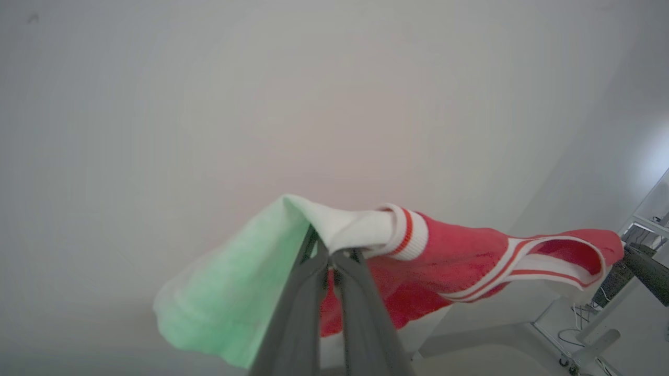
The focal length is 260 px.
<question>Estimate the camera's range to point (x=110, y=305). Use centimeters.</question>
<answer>29 cm</answer>
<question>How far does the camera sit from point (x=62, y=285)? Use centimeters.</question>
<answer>27 cm</answer>
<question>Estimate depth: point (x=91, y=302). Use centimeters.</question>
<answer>29 cm</answer>
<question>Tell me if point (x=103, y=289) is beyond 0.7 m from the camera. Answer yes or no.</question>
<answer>no</answer>
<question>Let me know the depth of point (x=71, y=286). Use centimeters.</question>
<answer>28 cm</answer>
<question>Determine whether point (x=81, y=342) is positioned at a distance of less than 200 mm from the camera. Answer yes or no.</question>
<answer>no</answer>
